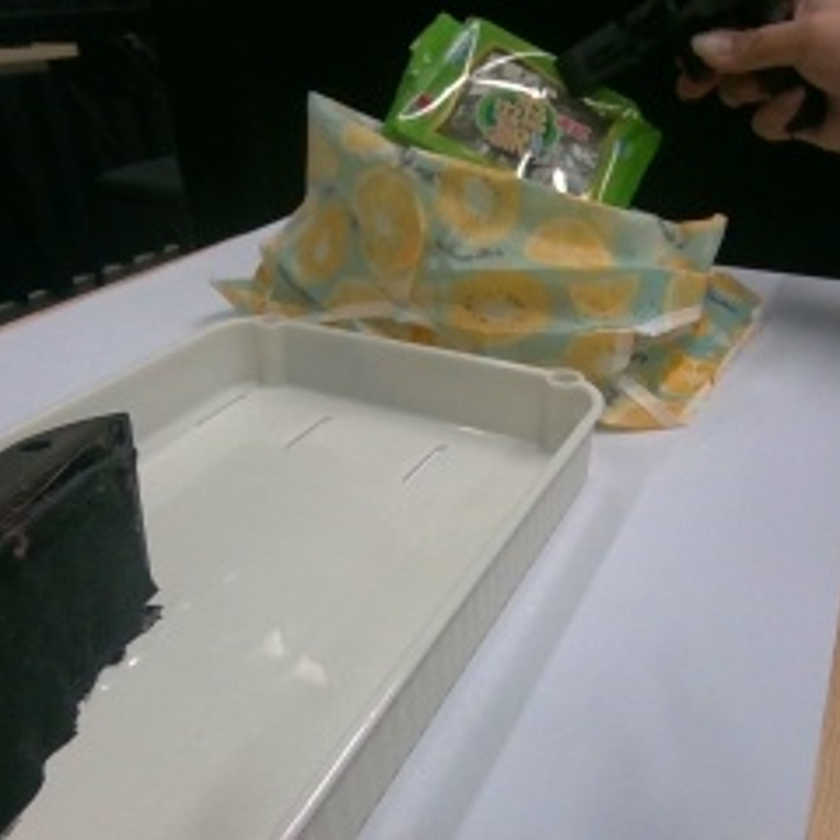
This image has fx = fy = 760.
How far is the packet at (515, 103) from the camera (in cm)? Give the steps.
Actual span ≈ 15.1 cm
Endpoints: (408, 70), (655, 147)
Apparent span = √((655 - 408)² + (147 - 70)²) = 259 px
Depth = focal length · actual span / apparent span = 760 · 15.1 / 259 = 44.3 cm
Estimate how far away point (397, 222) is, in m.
0.357
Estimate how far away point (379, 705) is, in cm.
18.6
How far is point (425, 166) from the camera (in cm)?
34.2
